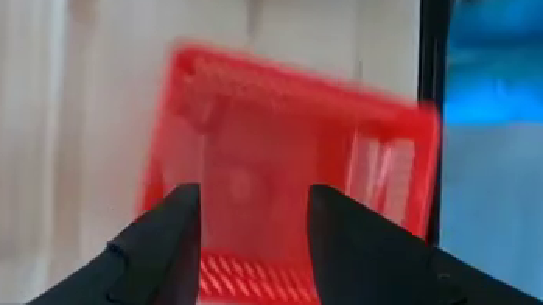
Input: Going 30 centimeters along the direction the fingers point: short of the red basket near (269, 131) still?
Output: nope
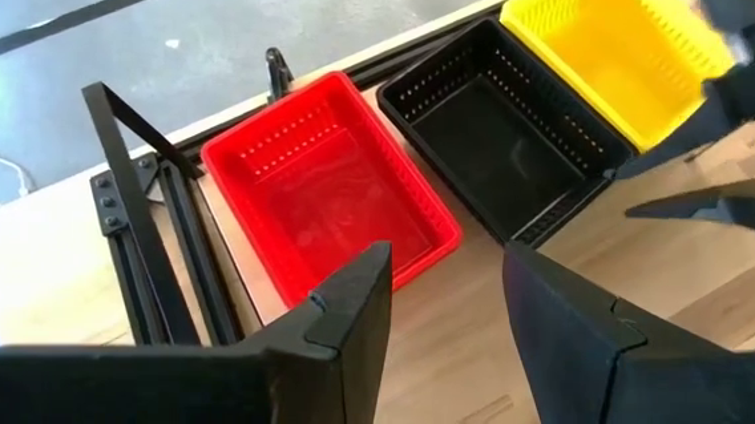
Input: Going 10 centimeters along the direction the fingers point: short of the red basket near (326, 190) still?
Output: yep
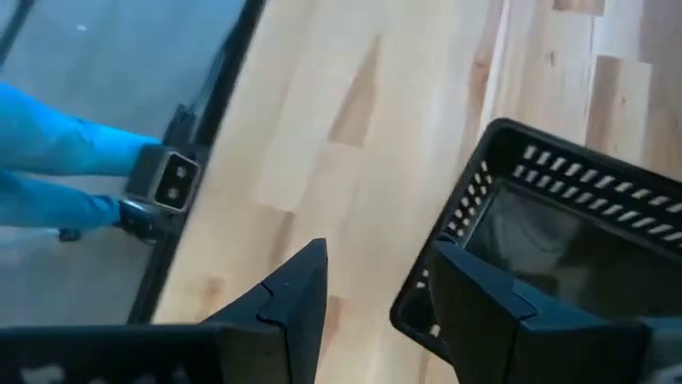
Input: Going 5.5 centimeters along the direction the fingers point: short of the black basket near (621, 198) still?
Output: yep
